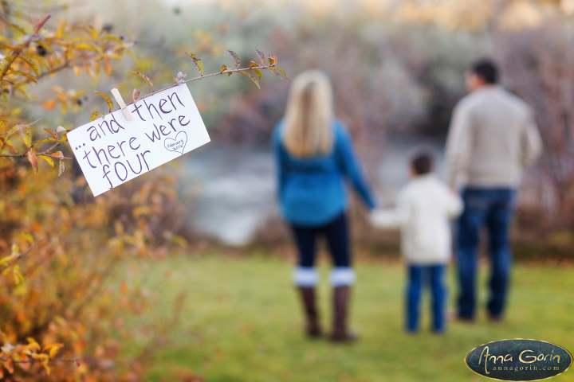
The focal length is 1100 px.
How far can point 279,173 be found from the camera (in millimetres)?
7828

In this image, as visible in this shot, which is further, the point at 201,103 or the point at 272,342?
the point at 272,342

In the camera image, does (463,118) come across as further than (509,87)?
No

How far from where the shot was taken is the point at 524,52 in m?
14.6

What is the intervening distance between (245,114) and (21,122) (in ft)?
54.2

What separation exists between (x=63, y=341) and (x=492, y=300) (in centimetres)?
432

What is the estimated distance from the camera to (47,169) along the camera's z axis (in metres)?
5.22

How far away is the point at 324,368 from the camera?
687 centimetres

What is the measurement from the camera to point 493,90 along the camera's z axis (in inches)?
317

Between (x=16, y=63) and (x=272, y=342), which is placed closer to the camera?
(x=16, y=63)

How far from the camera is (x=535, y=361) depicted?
9.66 feet

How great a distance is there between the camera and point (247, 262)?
14867 mm

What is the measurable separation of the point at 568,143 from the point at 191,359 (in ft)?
26.0

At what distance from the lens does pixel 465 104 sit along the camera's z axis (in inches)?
322

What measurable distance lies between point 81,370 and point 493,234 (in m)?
5.12

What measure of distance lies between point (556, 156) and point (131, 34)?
10715mm

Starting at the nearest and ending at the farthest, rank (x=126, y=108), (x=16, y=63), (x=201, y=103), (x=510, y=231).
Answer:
(x=126, y=108)
(x=16, y=63)
(x=201, y=103)
(x=510, y=231)

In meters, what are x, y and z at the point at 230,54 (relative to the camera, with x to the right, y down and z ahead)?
(-0.14, -0.33, 2.68)

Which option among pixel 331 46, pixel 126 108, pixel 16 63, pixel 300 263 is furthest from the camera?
pixel 331 46

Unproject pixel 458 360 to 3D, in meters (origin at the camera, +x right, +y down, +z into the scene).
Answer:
(1.08, 1.07, 6.95)

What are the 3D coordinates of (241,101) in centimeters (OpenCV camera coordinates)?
(-82, -160, 1964)

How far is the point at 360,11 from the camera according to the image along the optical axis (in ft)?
65.9

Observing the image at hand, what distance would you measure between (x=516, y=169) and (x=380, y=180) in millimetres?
8902
